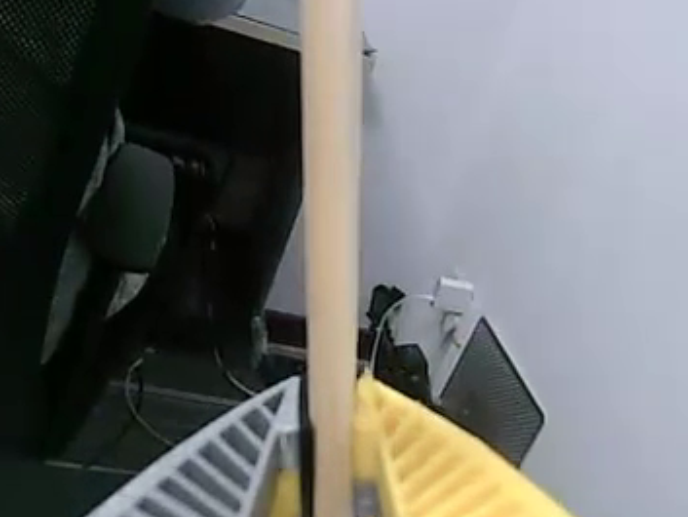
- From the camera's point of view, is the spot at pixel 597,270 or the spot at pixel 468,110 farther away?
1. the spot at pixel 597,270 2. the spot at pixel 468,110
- 2
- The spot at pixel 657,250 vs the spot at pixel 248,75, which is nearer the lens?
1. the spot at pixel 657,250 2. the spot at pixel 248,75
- 1
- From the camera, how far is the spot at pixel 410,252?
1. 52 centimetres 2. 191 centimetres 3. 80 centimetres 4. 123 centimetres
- 2
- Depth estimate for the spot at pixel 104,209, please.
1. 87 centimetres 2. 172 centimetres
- 1
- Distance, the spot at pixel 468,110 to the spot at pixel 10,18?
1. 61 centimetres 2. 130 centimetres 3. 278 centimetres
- 2
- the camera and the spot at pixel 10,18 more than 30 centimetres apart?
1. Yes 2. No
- 1
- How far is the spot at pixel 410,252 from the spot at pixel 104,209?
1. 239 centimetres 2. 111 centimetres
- 2
